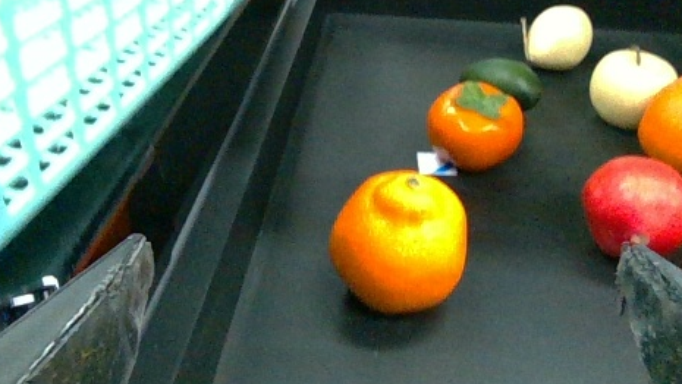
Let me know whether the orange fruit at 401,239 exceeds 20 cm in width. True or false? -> false
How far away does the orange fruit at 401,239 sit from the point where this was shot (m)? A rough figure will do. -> 0.39 m
